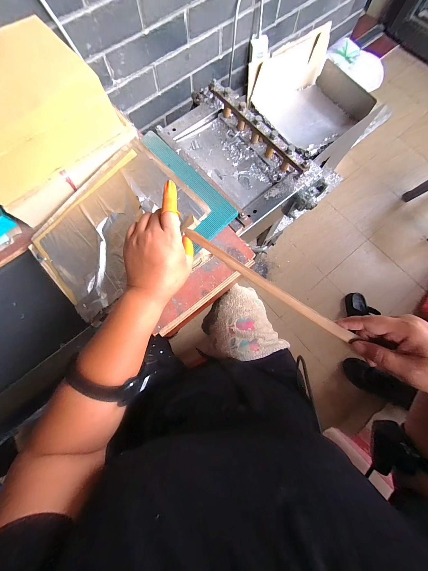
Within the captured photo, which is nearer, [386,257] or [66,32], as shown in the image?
[66,32]

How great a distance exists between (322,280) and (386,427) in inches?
34.13

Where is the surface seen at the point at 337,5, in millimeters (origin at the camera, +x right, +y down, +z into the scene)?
(478, -1089, 851)

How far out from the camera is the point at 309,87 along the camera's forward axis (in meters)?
0.65

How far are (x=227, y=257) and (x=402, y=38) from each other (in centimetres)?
232.7

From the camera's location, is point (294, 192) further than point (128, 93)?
No

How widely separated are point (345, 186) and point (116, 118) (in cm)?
121.0

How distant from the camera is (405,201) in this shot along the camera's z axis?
4.031ft

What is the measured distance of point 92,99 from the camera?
1.144 feet

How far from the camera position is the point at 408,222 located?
115.7 cm

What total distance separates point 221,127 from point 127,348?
0.53 metres

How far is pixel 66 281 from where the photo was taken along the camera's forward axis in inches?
15.00

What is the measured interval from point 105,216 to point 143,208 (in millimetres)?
73

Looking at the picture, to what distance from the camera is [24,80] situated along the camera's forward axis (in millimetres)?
318

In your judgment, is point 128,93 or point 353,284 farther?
point 353,284

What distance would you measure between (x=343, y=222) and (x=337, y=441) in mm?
979

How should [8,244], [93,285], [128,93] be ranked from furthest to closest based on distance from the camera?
1. [128,93]
2. [8,244]
3. [93,285]

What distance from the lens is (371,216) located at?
3.714 ft

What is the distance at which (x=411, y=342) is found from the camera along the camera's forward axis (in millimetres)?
229

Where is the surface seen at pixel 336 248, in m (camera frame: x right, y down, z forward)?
(0.613, -0.187, 1.100)

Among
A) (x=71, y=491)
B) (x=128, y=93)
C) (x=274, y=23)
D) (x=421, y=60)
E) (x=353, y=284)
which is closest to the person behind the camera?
(x=71, y=491)

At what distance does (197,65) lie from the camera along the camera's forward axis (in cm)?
65.6

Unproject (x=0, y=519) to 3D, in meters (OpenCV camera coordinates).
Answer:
(-0.175, 0.192, 0.180)
